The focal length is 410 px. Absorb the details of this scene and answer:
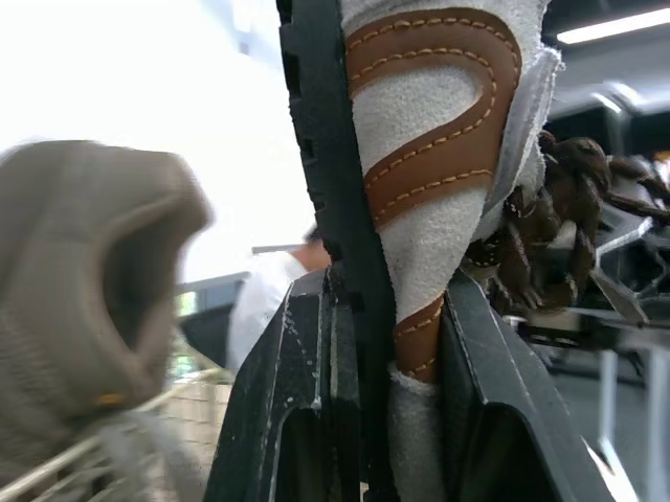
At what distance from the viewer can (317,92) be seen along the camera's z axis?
67mm

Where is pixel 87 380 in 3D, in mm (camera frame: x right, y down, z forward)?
(-83, 43, 136)

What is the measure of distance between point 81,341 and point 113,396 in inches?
0.89

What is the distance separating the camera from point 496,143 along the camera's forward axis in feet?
0.217

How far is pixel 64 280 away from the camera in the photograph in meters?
0.135

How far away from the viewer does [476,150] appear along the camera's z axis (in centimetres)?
6.4

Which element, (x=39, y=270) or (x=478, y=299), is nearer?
(x=478, y=299)

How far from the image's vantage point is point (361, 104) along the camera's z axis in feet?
0.213

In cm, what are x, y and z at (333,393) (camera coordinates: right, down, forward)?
(-0.1, 2.0, 5.9)

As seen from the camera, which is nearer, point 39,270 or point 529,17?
point 529,17

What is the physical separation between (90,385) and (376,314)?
117 millimetres

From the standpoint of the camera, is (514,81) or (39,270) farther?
(39,270)

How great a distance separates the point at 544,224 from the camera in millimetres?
90

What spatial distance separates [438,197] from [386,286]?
1.6 centimetres

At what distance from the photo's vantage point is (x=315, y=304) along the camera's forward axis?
0.070 m

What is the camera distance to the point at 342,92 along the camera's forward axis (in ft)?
0.216

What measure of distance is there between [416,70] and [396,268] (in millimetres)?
31

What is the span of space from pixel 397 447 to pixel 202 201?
138 millimetres

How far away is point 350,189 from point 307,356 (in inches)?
1.07

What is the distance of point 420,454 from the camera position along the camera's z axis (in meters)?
0.068

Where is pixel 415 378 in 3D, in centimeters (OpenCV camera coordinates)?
(1.3, 2.1, 6.7)
